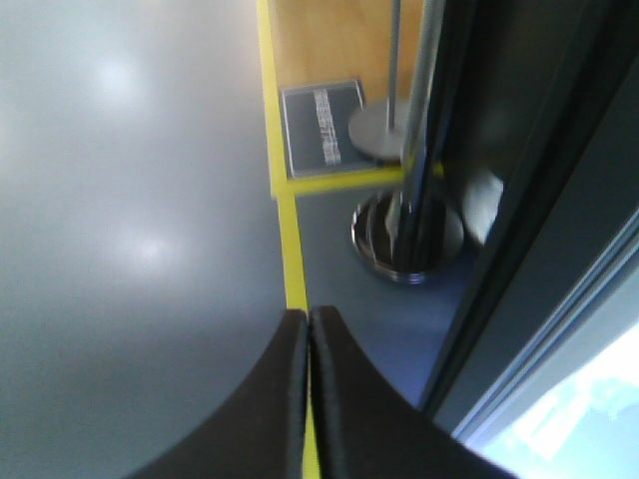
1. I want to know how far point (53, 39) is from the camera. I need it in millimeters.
2079 mm or so.
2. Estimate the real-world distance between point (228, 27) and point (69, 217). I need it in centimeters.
Around 100.1 cm.
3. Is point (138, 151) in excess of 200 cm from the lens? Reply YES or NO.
NO.
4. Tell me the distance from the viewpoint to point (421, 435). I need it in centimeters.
Roughly 6.9 cm from the viewpoint.
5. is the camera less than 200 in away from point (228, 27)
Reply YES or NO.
YES.
